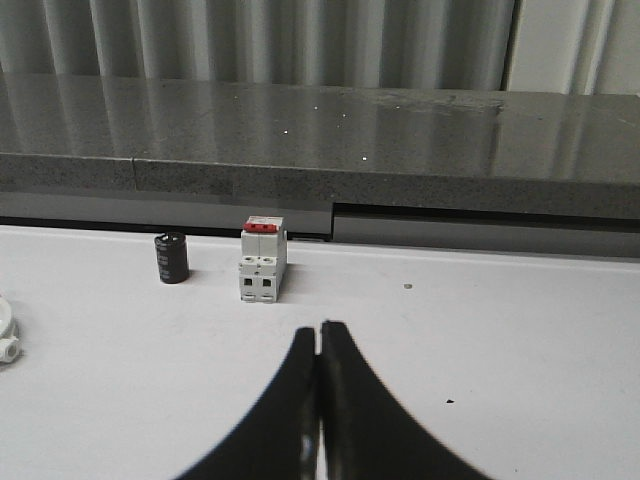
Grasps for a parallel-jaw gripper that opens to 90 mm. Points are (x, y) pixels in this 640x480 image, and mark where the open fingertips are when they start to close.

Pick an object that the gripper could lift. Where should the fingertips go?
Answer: [[146, 267], [198, 261]]

